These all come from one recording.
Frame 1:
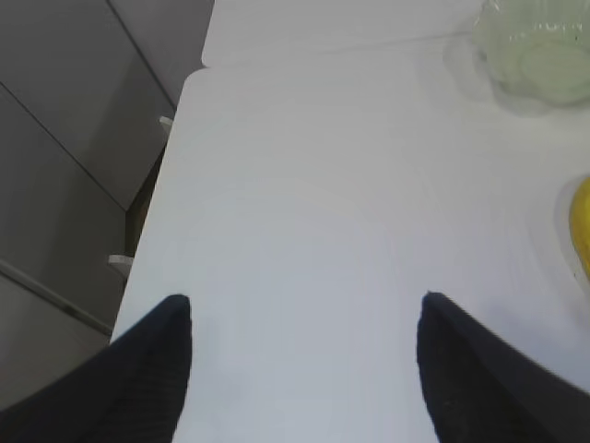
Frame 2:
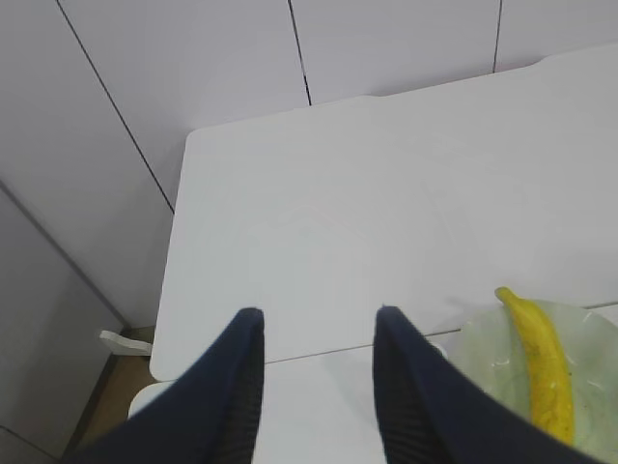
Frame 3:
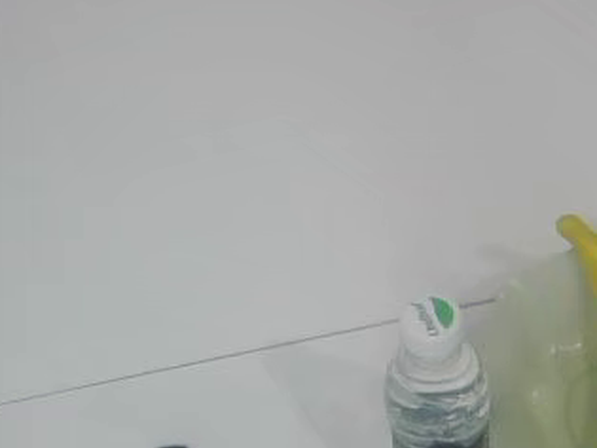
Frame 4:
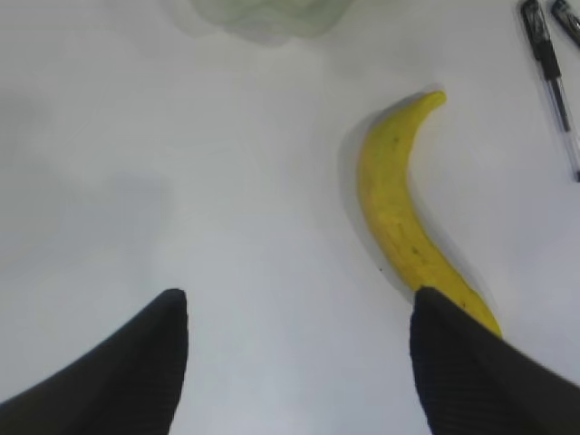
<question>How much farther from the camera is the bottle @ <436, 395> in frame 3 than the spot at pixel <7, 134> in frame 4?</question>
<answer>134 mm.</answer>
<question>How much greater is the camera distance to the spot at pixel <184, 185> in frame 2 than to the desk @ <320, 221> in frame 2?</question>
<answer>145 mm.</answer>
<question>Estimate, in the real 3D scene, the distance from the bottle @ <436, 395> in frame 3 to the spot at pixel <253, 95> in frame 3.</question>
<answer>451 mm.</answer>
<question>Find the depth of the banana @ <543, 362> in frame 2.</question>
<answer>527 mm.</answer>
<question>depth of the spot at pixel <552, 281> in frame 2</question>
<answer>643 mm.</answer>
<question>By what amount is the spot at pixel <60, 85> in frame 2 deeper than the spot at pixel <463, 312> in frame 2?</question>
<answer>336 mm.</answer>
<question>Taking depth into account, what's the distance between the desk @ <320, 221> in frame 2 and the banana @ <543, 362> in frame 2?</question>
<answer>397 mm.</answer>
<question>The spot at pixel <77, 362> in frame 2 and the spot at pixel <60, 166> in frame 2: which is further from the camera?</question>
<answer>The spot at pixel <77, 362> in frame 2.</answer>
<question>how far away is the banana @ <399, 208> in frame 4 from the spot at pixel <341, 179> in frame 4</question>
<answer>57 mm.</answer>
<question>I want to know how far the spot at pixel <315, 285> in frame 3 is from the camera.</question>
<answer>726 mm.</answer>
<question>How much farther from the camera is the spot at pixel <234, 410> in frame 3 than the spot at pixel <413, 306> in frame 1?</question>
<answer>219 mm.</answer>
